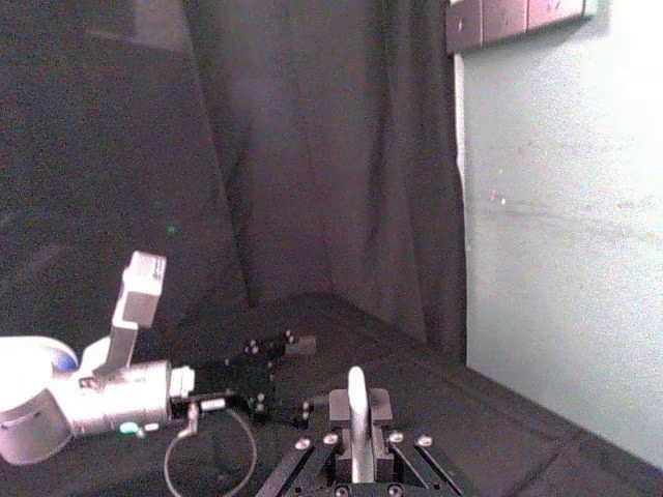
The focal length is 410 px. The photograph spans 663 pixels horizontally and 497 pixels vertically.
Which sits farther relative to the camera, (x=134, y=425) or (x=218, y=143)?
(x=218, y=143)

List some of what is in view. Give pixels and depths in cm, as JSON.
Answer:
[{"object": "spoon handle", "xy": [357, 398], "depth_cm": 14.8}]

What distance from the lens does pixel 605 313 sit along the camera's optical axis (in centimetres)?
69.9

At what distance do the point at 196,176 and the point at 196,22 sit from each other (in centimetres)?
26.6

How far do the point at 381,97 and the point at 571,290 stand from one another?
0.522 meters

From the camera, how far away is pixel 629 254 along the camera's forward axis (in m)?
0.648

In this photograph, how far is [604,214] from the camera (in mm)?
666

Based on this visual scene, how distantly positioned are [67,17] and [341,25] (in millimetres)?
462

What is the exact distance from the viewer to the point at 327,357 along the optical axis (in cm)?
65.5

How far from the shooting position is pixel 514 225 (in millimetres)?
813

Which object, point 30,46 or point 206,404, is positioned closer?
point 206,404

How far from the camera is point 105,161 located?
705 mm

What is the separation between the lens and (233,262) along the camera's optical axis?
2.804 feet

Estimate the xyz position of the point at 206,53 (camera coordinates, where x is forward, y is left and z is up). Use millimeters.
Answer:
(719, 220, 348)

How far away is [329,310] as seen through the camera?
0.832 m

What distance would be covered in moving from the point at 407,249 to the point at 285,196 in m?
0.303

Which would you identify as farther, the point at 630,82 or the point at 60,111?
the point at 60,111

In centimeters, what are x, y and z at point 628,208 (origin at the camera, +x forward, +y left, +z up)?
(63.5, -46.7, 6.4)
